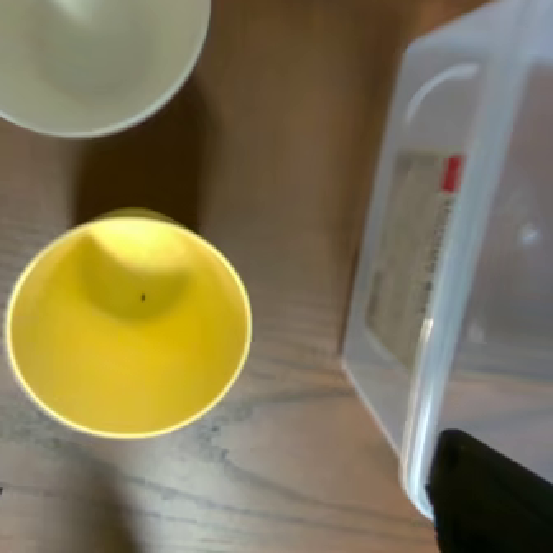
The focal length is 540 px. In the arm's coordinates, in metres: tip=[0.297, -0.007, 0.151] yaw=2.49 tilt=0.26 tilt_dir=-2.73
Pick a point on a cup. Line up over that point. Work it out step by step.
Cup: at (129, 316)
Where the gripper would land: (157, 265)
Error right in the image ≈ -0.013 m
Error up in the image ≈ -0.024 m
Image right, in the arm's axes = (cos(yaw), sin(yaw)) = (cos(2.49), sin(2.49)) = (-0.795, 0.606)
Image up, in the arm's axes = (-sin(yaw), cos(yaw)) = (-0.606, -0.795)
Move = error right × image right + error up × image up = -0.013 × (-0.795, 0.606) + (-0.024) × (-0.606, -0.795) = (0.025, 0.011) m
Goal = tip + move = (0.297, -0.007) + (0.025, 0.011) = (0.322, 0.004) m
Distance to move = √(0.025² + 0.011²) = 0.027 m
Lined up before the move (within 0.02 m)? 0.027 ≥ 0.02, so no
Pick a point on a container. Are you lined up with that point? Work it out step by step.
Container: at (535, 338)
Where the gripper would land: (157, 265)
Error right in the image ≈ 0.202 m
Error up in the image ≈ -0.044 m
Image right, in the arm's axes = (cos(yaw), sin(yaw)) = (cos(2.49), sin(2.49)) = (-0.795, 0.606)
Image up, in the arm's axes = (-sin(yaw), cos(yaw)) = (-0.606, -0.795)
Move = error right × image right + error up × image up = 0.202 × (-0.795, 0.606) + (-0.044) × (-0.606, -0.795) = (-0.134, 0.157) m
Goal = tip + move = (0.297, -0.007) + (-0.134, 0.157) = (0.163, 0.150) m
Distance to move = √((-0.134)² + 0.157²) = 0.206 m
Lined up (within 0.02 m)? 0.206 ≥ 0.02, so no
